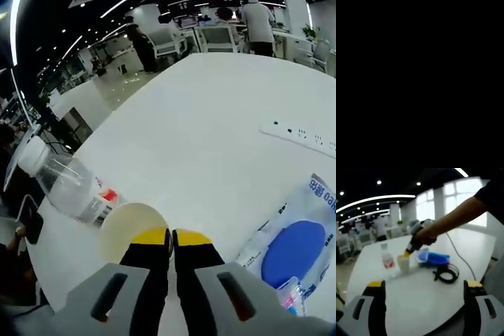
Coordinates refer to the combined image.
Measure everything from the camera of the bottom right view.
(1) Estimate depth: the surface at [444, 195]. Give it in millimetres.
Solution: 2385 mm
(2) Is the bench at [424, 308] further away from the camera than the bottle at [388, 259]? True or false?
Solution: false
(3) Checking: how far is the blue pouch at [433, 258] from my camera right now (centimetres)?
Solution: 42.7 cm
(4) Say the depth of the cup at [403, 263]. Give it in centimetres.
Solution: 34.2 cm
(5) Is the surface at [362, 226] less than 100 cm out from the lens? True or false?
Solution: false
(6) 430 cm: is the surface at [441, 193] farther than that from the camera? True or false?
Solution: false
